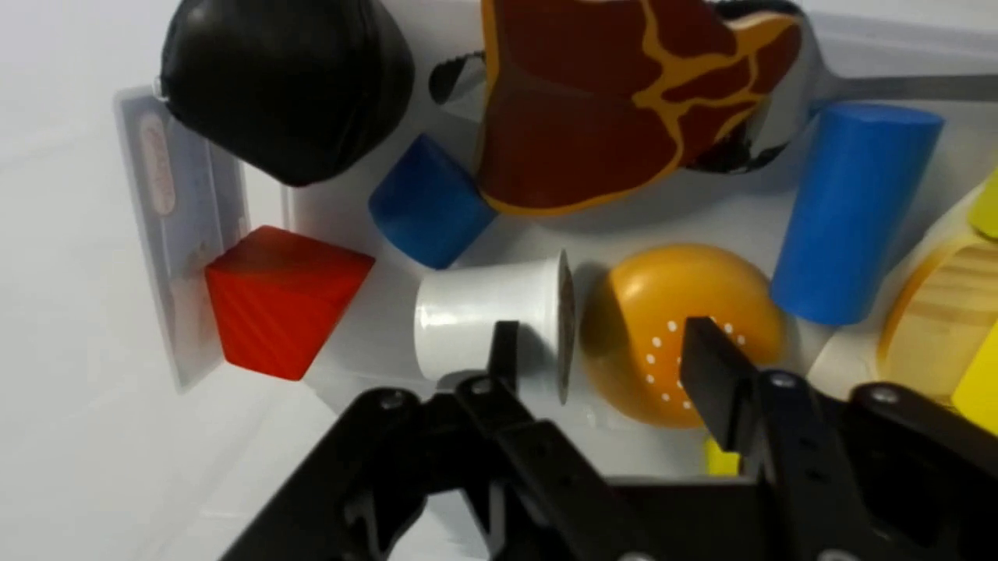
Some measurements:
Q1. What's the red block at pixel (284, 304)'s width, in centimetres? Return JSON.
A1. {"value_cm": 4.0}

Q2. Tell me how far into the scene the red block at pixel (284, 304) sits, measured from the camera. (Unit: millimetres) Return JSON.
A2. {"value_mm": 167}

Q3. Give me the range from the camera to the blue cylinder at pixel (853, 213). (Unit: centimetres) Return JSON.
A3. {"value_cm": 15.5}

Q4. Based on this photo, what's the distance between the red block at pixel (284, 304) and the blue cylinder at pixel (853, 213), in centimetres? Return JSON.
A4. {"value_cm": 16.1}

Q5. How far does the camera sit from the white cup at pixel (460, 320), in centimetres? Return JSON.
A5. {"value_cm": 16.9}

